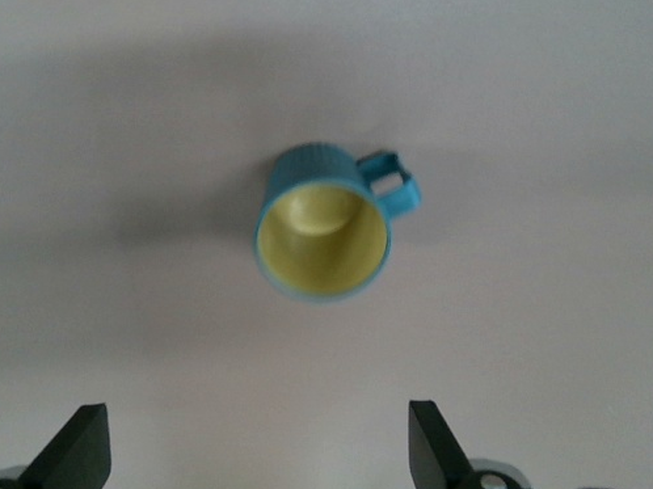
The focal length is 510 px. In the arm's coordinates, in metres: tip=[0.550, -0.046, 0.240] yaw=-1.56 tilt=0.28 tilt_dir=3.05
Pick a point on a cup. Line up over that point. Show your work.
Cup: pixel (323, 230)
Where the gripper would land: (284, 180)
Offset right in the image ≈ 0.031 m
Offset up in the image ≈ -0.041 m
Image right, in the arm's axes = (cos(yaw), sin(yaw)) = (cos(-1.56), sin(-1.56)) = (0.011, -1.000)
Image up, in the arm's axes = (-sin(yaw), cos(yaw)) = (1.000, 0.011)
Move = offset right × image right + offset up × image up = 0.031 × (0.011, -1.000) + (-0.041) × (1.000, 0.011) = (-0.041, -0.031) m
Target = tip + move = (0.550, -0.046) + (-0.041, -0.031) = (0.509, -0.077) m
Distance to move = √((-0.041)² + (-0.031)²) = 0.051 m
Lined up already (within 0.02 m)? 0.051 ≥ 0.02, so no
